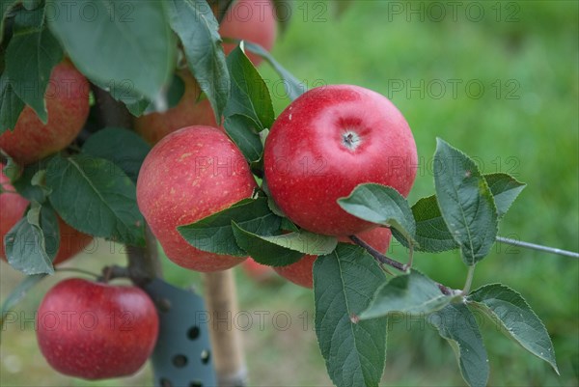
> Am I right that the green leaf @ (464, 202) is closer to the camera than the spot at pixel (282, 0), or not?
Yes
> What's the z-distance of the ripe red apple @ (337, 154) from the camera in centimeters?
57.6
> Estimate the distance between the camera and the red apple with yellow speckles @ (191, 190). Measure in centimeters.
59.7
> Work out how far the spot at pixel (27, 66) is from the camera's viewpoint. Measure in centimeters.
59.3
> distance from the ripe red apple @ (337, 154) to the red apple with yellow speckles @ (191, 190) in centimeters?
7.9
